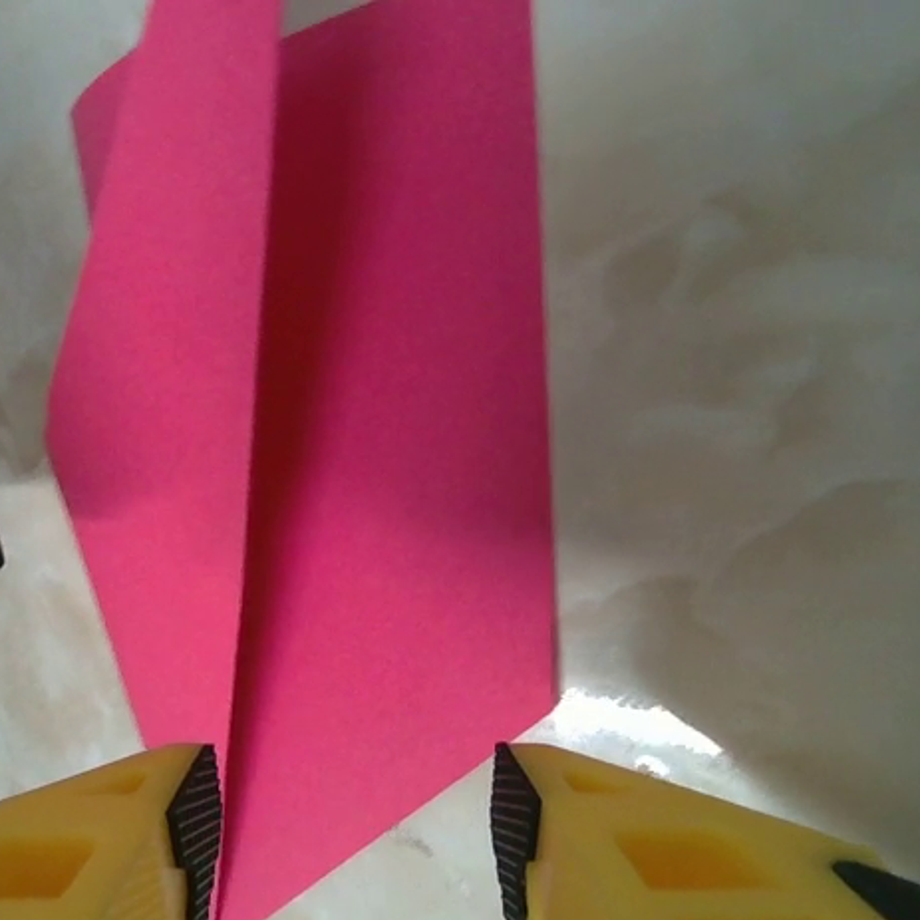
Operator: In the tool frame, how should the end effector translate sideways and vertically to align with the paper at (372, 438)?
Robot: 0.003 m to the right, 0.026 m up.
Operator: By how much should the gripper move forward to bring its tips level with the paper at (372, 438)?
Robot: About 0.044 m.
